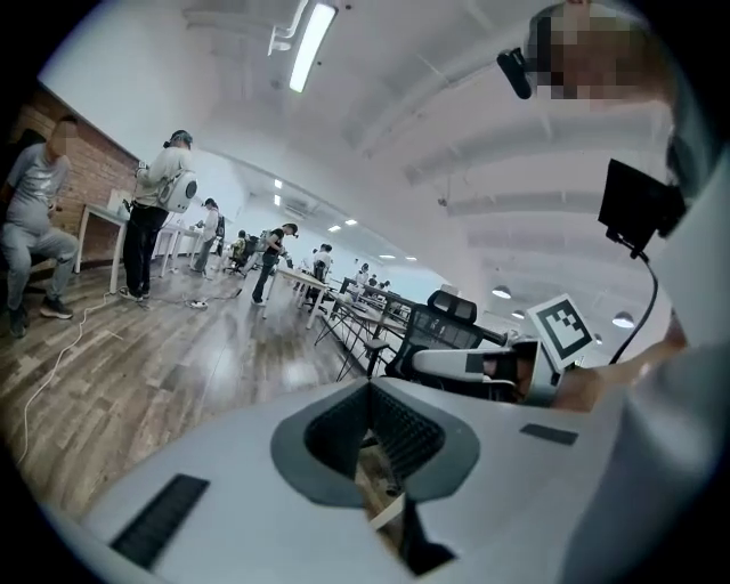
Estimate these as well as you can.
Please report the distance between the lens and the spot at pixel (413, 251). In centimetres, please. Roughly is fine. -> 399 cm
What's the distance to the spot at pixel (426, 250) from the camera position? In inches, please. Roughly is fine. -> 164 in
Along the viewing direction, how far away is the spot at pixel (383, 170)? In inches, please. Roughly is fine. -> 122 in
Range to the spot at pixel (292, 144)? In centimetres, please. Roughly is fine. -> 226 cm
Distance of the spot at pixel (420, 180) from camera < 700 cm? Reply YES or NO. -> YES
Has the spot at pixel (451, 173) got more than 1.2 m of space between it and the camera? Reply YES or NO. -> YES
